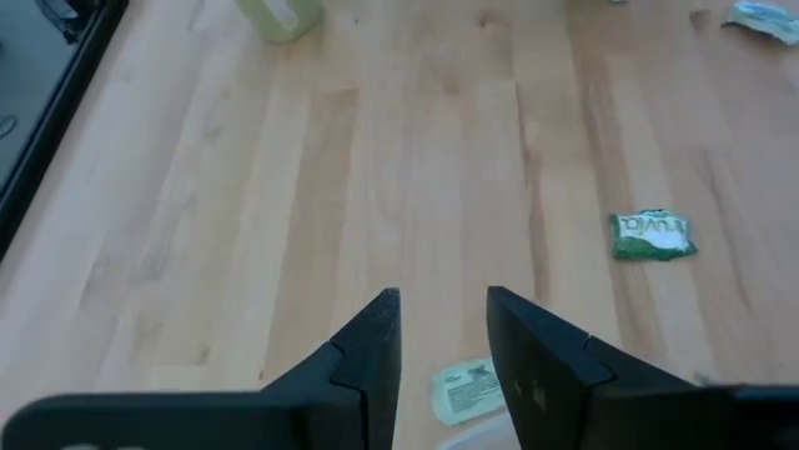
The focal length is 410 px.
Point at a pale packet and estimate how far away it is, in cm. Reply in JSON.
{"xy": [465, 388], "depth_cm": 24.3}
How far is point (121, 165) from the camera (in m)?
0.40
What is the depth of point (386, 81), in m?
0.37
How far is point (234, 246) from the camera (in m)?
0.33
